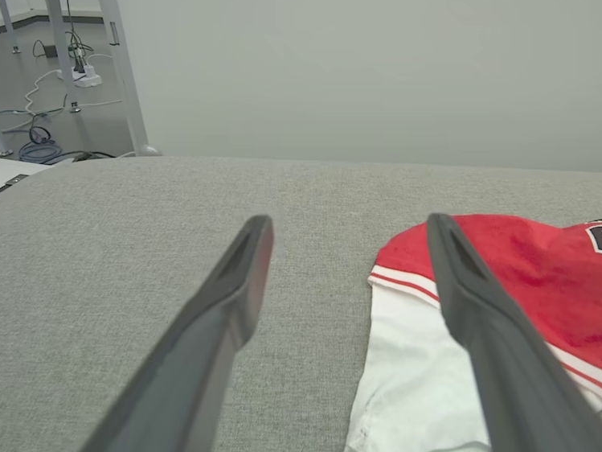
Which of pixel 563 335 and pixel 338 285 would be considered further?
pixel 338 285

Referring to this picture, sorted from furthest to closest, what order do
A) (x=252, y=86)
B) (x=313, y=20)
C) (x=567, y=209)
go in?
(x=252, y=86)
(x=313, y=20)
(x=567, y=209)

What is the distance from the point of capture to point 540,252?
24.8cm

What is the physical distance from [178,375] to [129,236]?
0.980 ft

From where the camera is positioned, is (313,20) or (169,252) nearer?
(169,252)

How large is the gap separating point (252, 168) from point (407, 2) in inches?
13.69

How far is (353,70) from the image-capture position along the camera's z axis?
61.2cm

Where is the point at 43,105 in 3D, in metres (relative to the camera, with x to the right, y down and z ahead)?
(-0.986, -0.464, 1.540)

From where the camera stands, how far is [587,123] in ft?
2.04

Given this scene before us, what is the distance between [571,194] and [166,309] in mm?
409

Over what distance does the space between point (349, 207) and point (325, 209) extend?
22mm

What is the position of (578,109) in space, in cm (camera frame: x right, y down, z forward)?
(46.9, -19.6, 61.0)

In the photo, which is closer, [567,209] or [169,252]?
[169,252]

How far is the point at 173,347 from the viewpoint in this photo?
0.232ft

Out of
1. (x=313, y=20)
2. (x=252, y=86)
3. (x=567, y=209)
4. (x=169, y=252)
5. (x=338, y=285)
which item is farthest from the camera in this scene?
(x=252, y=86)

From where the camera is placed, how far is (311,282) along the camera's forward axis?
0.29 meters

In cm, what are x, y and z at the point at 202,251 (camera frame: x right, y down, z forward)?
(-7.7, 1.9, 31.9)

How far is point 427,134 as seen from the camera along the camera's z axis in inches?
26.23

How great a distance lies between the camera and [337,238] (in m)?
0.33

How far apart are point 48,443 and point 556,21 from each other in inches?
28.80

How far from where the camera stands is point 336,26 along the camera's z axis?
57.2 centimetres

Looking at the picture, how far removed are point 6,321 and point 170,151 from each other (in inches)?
20.17

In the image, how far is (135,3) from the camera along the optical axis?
58.4 cm
